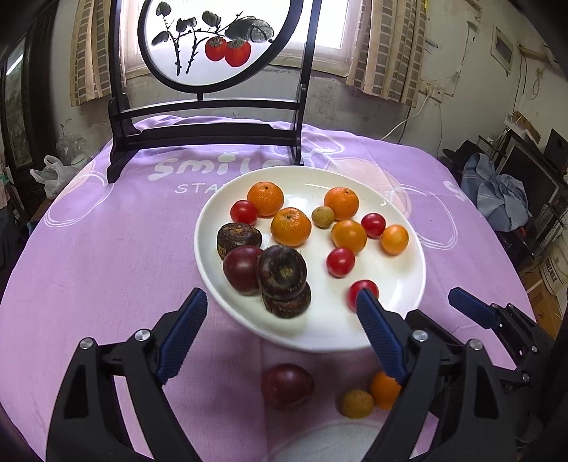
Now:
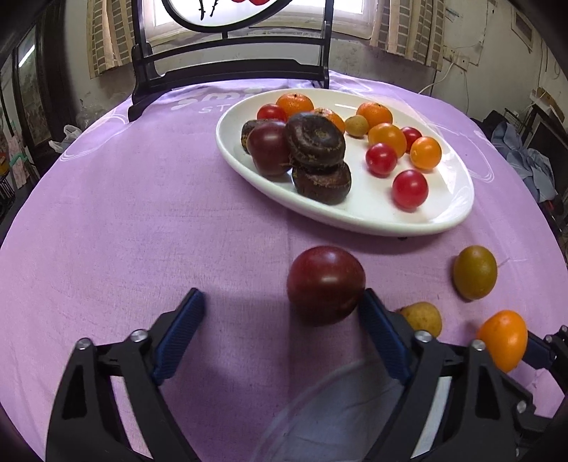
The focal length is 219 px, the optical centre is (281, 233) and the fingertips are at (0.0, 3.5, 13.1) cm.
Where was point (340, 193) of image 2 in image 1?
[301, 311]
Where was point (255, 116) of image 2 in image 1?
[228, 214]
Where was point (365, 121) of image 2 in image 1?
[331, 212]
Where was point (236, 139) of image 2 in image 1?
[213, 243]
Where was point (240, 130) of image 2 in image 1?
[216, 233]
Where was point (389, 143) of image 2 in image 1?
[349, 243]
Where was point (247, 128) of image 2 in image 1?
[222, 236]
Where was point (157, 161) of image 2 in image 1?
[142, 257]
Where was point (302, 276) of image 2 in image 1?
[270, 386]
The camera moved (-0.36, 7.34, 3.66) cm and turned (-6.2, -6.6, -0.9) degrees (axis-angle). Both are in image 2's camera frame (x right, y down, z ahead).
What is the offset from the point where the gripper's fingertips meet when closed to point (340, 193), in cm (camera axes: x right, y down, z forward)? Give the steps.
Same point in image 1: (301, 311)
Lens distortion: small
Without the rotation = (301, 311) rotated by (6.2, 6.6, 0.9) degrees = (325, 287)
Shift in y = 287 - 193 = 94 px
Pixels from centre = 287 - 233 = 54 px
Depth = (focal length * move down - pixels from centre * move ahead) / shift = (219 * 7.34 - 54 * 3.66) / 94 = (1607.46 - 197.64) / 94 = 1409.82 / 94 = 15.0 cm
Right of the camera ≈ 4.3 cm
Down from the camera ≈ -2.9 cm
From the fingertips = (right, down, depth) - fingertips = (4.3, -2.9, 15.0) - (0.0, 3.5, 13.1) = (4.3, -6.4, 1.9) cm
Between the fingers? no
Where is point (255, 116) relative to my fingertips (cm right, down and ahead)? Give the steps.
Same point in image 1: (228, 214)
Lens distortion: too large to triangulate
Depth ≈ 21.6 cm
Right of the camera ≈ -2.9 cm
Down from the camera ≈ -13.0 cm
From the fingertips = (right, down, depth) - fingertips = (-2.9, -13.0, 21.6) - (0.0, 3.5, 13.1) = (-2.9, -16.5, 8.5) cm
Between the fingers? no
